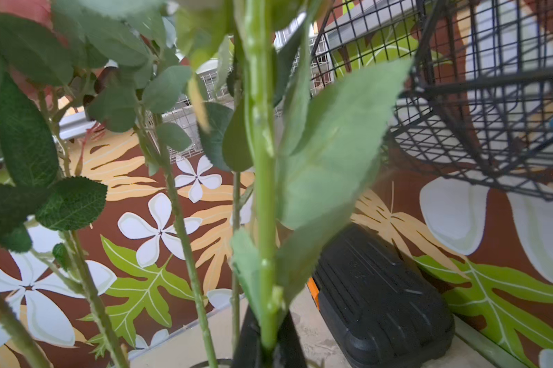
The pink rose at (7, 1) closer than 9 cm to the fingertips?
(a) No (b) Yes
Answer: a
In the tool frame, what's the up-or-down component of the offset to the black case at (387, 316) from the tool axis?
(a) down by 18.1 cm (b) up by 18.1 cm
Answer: a
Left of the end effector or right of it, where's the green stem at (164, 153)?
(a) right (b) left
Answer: b
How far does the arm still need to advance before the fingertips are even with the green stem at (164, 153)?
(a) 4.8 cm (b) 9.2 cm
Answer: b
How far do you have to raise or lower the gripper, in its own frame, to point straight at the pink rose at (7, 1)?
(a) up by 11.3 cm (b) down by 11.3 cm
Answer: a
